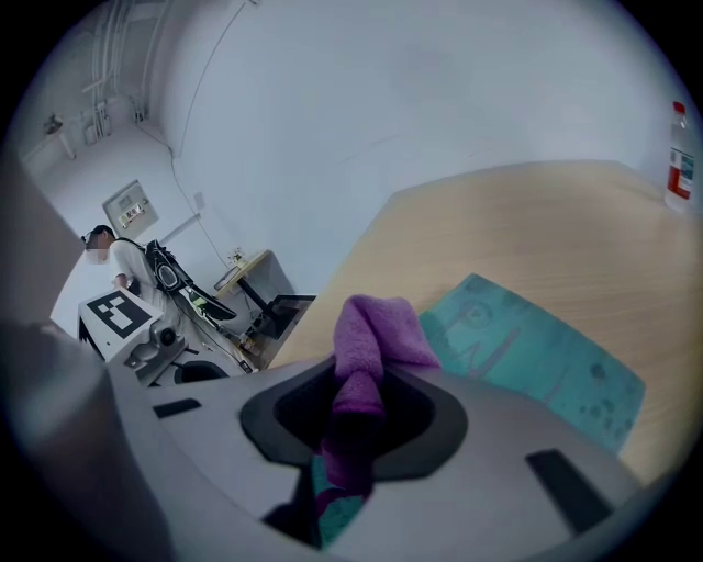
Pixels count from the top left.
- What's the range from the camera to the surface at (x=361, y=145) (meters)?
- 0.597 m
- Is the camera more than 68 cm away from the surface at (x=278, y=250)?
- Yes
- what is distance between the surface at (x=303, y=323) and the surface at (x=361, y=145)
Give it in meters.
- 0.730 m
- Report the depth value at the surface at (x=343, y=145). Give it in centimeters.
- 62.2 cm
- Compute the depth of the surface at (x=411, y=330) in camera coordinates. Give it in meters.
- 0.105 m
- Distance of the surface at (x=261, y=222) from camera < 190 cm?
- Yes
